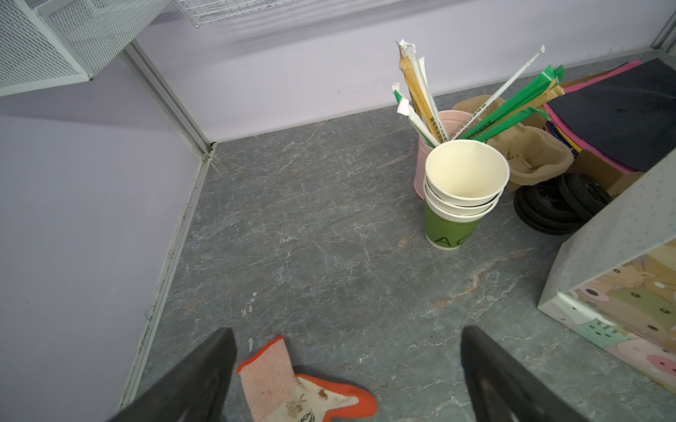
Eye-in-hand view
Not the pixel distance, the real one: how far is the point at <595, 68> from the point at <196, 330>?
1) 188.0 centimetres
2) 98.5 centimetres
2)

how far away is the point at <453, 120> from the camera in this shot
1) 37.6 centimetres
2) 76.8 centimetres
1)

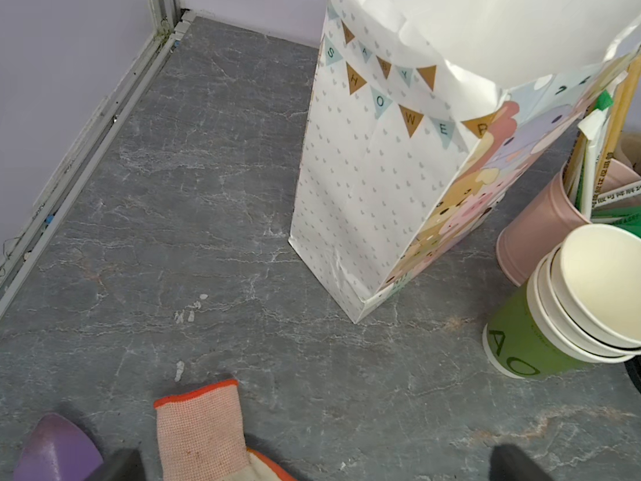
Not the pixel distance, the real one: how far is the point at <24, 447> from the point at <446, 26>?
1) 28.1 centimetres
2) 46.3 centimetres
2)

how far away is the point at <446, 26> from the camera in this shot
1) 17.6 centimetres
2) 34.1 centimetres
2)

